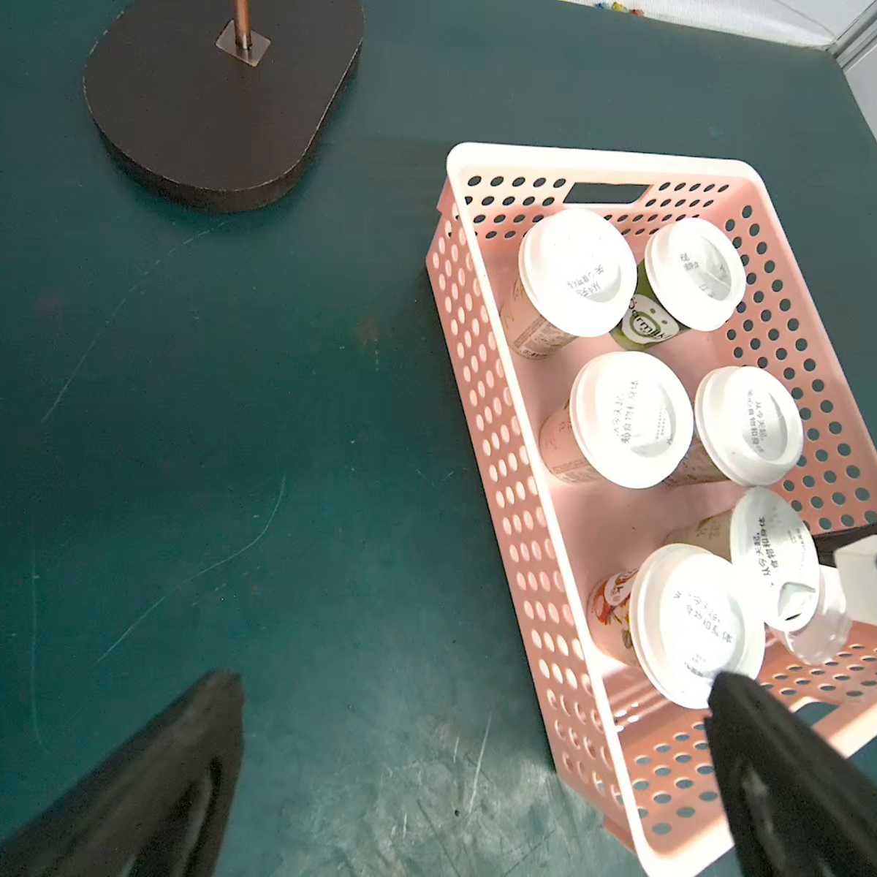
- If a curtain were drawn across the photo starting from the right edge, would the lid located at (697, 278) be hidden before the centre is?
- Yes
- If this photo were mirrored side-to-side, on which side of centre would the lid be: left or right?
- Left
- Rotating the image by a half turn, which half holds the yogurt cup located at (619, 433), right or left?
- Left
